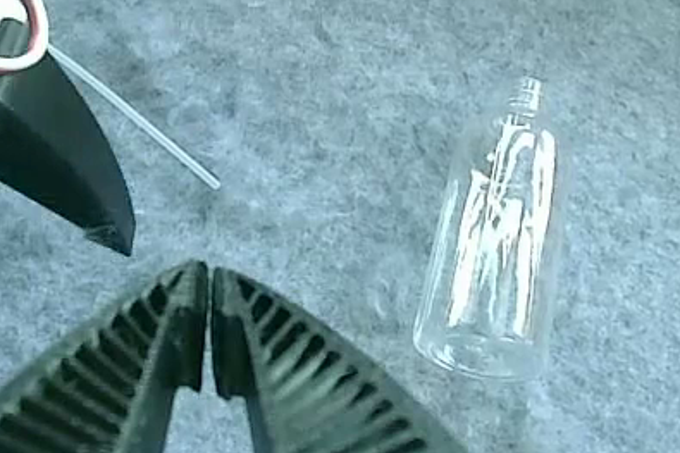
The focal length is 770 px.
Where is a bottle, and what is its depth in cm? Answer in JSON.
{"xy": [486, 305], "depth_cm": 27.7}
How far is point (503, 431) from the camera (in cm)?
25.9
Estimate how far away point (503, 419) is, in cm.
26.0
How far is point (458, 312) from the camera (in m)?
0.273
